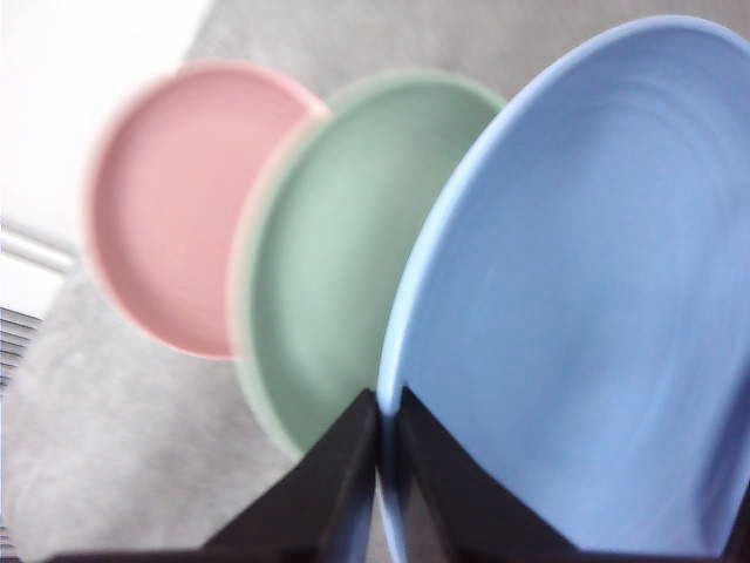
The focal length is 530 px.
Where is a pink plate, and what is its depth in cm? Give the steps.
Location: (181, 161)
Opposite edges: (137, 323), (241, 63)
Apparent span = √((241 - 137)² + (323 - 63)²) = 280 px
Real span ≈ 18.0 cm
Depth = focal length · real span / apparent span = 530 · 18.0 / 280 = 34.1 cm
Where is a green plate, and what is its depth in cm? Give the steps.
Location: (324, 251)
Opposite edges: (257, 418), (416, 70)
Apparent span = √((416 - 257)² + (418 - 70)²) = 383 px
Real span ≈ 16.2 cm
Depth = focal length · real span / apparent span = 530 · 16.2 / 383 = 22.4 cm
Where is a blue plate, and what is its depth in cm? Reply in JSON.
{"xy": [568, 327], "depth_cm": 17.1}
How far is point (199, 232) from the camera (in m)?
0.371
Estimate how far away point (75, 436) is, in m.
0.591
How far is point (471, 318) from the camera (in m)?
0.146
